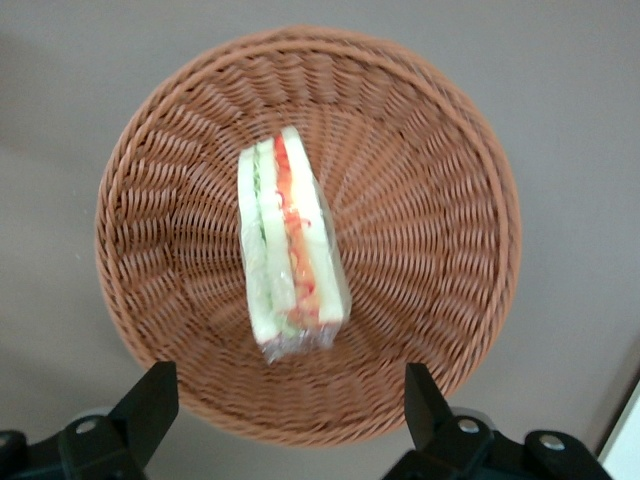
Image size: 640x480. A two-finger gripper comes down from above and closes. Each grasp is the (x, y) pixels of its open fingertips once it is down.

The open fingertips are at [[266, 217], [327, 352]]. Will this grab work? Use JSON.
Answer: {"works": false, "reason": "slips"}

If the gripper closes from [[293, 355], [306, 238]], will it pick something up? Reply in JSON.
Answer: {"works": false, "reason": "slips"}

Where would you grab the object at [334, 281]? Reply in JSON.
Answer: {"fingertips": [[228, 292], [366, 273]]}

